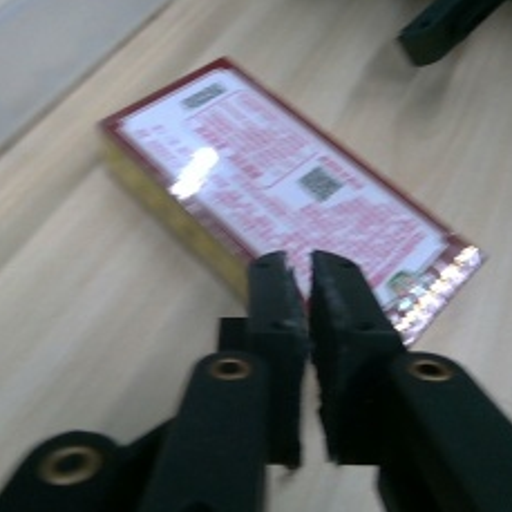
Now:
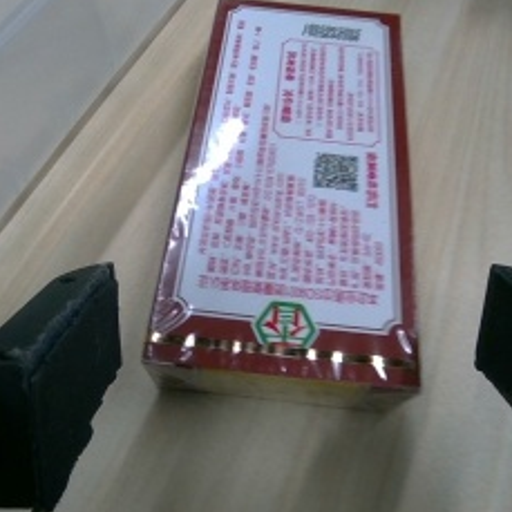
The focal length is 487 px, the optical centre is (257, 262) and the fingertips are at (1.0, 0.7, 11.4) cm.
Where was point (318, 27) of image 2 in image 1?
[191, 99]
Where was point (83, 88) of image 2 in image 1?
out of view
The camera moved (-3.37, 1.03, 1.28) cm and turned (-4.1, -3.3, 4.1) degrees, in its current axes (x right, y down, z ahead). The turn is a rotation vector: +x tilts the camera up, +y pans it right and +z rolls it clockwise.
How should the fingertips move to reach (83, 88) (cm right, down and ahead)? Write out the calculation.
Match in image 1: out of view, so can't triangulate
Depth by eye ≈ 14.3 cm
Right of the camera = (x − centre x) × depth / focal length = (83 − 257) × 14.3 / 487 = -5.1 cm
Down from the camera = (y − centre y) × depth / focal length = (88 − 262) × 14.3 / 487 = -5.1 cm
From the fingertips = (right, down, depth) − fingertips = (-5.1, -5.1, 14.3) − (1.0, 0.7, 11.4) = (-6.1, -5.8, 2.9) cm
Between the fingers? no
